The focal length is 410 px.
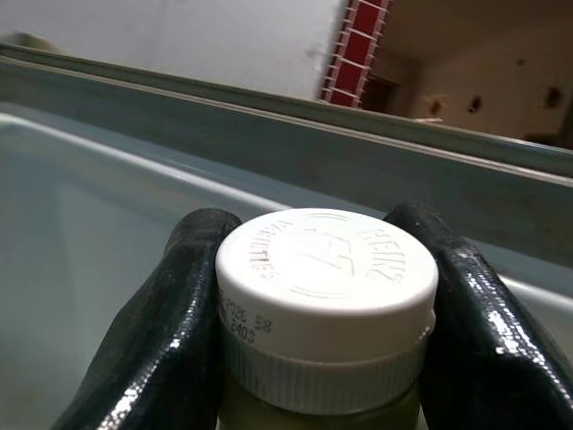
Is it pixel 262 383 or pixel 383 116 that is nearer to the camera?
pixel 262 383

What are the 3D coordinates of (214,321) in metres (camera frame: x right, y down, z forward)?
(-0.011, 0.016, 0.063)

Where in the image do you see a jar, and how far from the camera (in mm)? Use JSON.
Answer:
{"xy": [325, 312], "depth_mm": 56}

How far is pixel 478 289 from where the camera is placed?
64 mm

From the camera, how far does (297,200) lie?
19.0 centimetres

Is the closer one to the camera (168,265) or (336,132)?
(168,265)

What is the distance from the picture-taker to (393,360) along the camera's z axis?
0.060m

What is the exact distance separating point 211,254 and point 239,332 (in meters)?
0.015

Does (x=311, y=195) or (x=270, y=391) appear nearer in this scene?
(x=270, y=391)

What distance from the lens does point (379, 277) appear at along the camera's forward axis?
6.3cm

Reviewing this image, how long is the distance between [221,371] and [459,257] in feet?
0.145

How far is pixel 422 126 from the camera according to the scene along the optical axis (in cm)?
17.7

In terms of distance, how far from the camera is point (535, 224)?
0.483 ft

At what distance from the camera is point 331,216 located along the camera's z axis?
8.2 centimetres

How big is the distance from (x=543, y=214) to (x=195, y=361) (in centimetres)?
13.8

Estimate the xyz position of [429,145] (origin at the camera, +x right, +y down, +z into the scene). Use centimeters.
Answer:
(6.0, -2.9, 17.3)

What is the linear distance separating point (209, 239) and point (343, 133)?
120mm

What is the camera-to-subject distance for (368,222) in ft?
0.261
